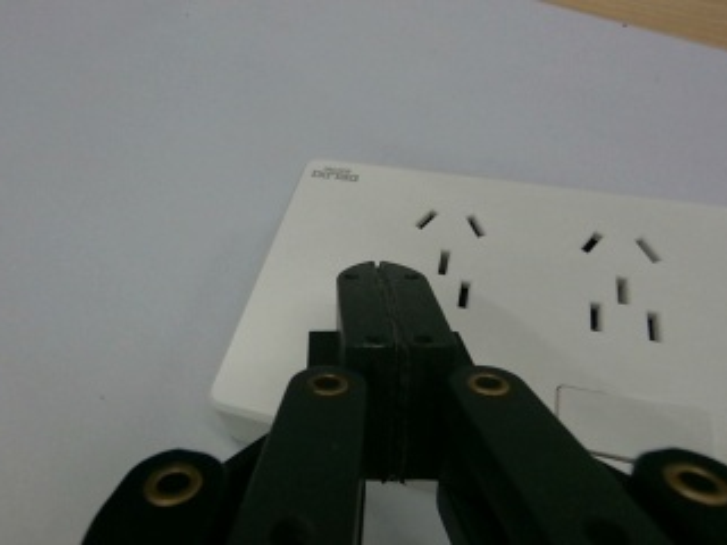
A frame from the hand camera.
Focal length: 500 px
(1) Compare the depth of pixel (x=419, y=393) and pixel (x=648, y=269); which is closer to the camera?
Solution: pixel (x=419, y=393)
(2) please estimate depth for the strip at (x=532, y=262)
Solution: roughly 0.132m
(3) Along the viewing direction, how far away is pixel (x=194, y=271)?
Solution: roughly 0.166m
(4) Could you tell me how far apart pixel (x=634, y=455) and the strip at (x=532, y=262) really are?
Solution: roughly 0.050m
(5) At what distance from the camera does pixel (x=634, y=455) appear?
Solution: roughly 0.102m
(6) I need to know which is nearer the camera, pixel (x=425, y=39) or pixel (x=348, y=216).
Solution: pixel (x=348, y=216)
(7) depth from camera for pixel (x=628, y=42)
Solution: roughly 0.230m
(8) distance pixel (x=419, y=393) and pixel (x=628, y=42)
Solution: roughly 0.225m
